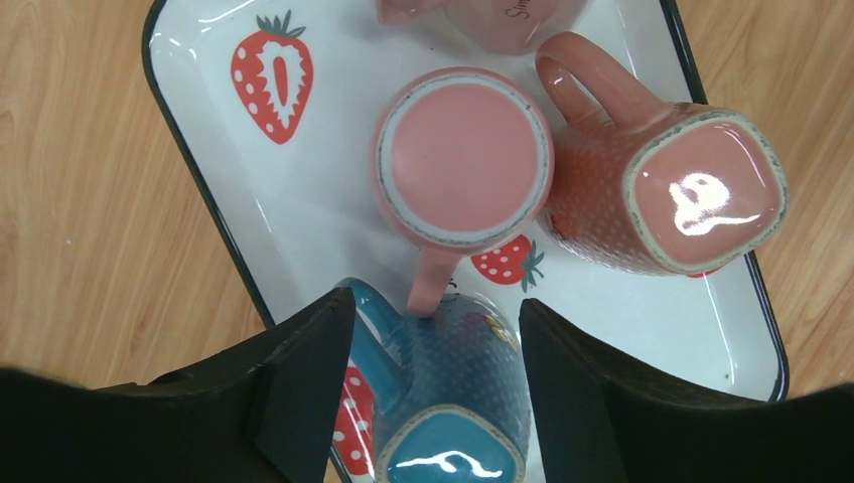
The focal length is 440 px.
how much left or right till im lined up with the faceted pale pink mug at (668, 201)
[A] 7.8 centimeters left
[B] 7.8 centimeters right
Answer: [B] 7.8 centimeters right
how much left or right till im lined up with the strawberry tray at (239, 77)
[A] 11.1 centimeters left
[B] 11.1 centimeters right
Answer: [A] 11.1 centimeters left
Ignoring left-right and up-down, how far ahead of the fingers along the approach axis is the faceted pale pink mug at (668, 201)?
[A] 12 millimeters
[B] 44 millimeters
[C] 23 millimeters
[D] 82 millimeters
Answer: [C] 23 millimeters
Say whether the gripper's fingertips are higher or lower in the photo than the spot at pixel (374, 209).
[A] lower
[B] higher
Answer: [A] lower
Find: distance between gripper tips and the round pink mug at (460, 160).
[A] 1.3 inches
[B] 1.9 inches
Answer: [B] 1.9 inches
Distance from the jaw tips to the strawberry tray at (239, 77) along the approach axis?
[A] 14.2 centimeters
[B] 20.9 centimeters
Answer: [A] 14.2 centimeters
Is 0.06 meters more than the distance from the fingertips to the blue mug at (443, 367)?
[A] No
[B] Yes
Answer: [B] Yes
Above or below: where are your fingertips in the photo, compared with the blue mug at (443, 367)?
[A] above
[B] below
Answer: [A] above
